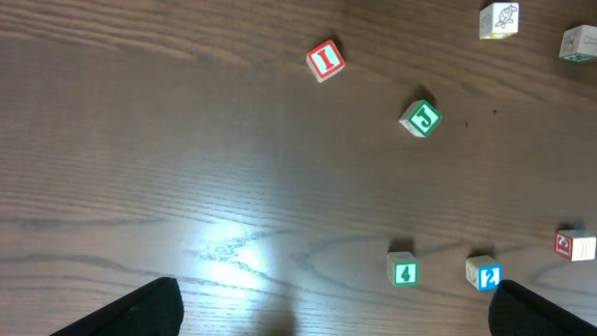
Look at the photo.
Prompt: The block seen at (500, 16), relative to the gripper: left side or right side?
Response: From what I can see, right.

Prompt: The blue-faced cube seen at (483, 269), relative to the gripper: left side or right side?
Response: From what I can see, right.

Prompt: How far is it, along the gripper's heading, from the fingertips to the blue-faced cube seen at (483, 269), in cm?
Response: About 24.0 centimetres, forward only.

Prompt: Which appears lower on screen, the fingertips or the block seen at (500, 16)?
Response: In the photo, the fingertips appear lower than the block seen at (500, 16).

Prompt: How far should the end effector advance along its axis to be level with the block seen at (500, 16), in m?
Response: Roughly 0.326 metres ahead of the tips.

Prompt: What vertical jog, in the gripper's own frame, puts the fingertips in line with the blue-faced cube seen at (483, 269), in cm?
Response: It's 20.2 centimetres down.

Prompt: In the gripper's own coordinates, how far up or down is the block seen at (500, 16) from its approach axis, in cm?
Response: Shift 6.9 centimetres up.

